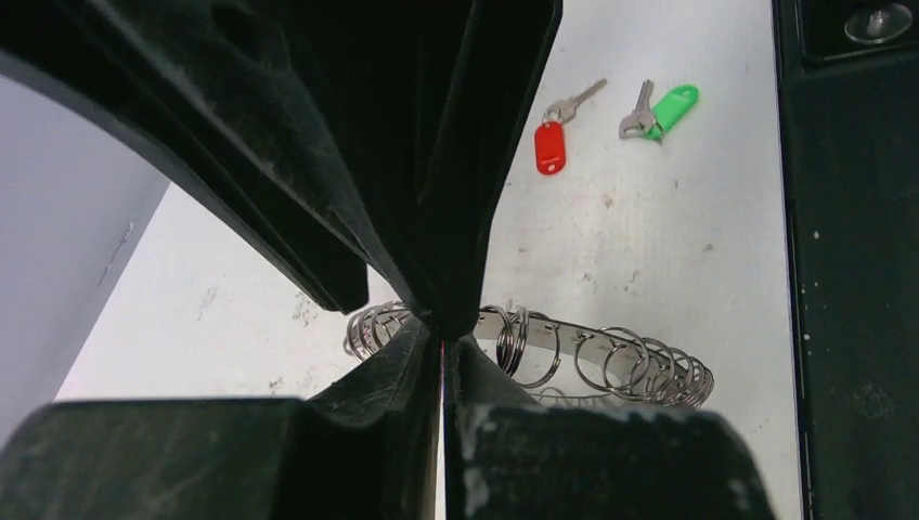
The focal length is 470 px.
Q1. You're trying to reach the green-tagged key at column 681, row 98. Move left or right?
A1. right

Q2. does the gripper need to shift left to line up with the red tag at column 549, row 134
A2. no

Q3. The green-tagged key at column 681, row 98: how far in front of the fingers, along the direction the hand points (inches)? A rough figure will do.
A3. 8 in

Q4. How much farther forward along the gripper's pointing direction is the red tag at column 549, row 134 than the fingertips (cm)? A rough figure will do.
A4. 22 cm

